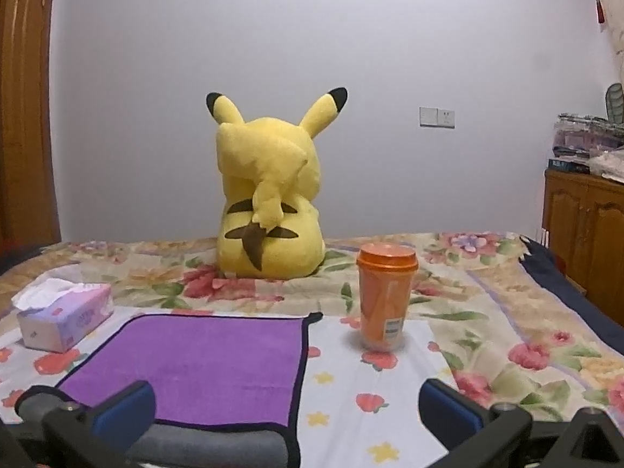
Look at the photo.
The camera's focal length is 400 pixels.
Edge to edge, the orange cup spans 6.5 centimetres.
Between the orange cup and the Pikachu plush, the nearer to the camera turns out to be the orange cup.
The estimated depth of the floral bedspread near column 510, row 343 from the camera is 55.6 centimetres.
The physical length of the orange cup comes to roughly 14.2 centimetres.
